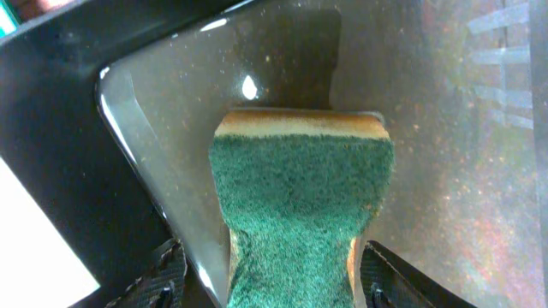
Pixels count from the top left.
1. The sponge at pixel (x=301, y=162) sideways from the fingers: how far?
Right: 9 millimetres.
2. Estimate depth: the sponge at pixel (x=301, y=162).
82 millimetres.
